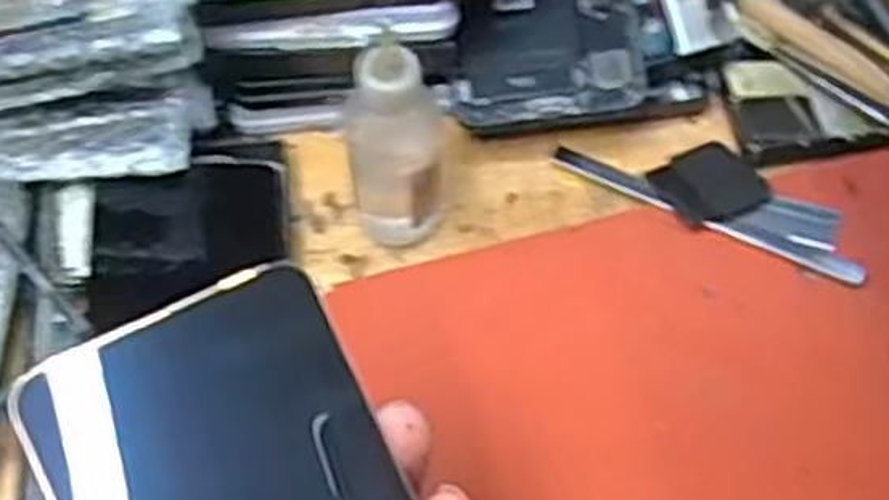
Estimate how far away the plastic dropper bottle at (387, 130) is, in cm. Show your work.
Edges: (383, 38), (405, 247)
Actual size: about 7.5 cm
Apparent size = sqrt((405 - 383)^2 + (247 - 38)^2) = 210 px
Focal length: about 1090 px
Depth = focal length * actual size / apparent size = 1090 * 7.5 / 210 = 38.9 cm
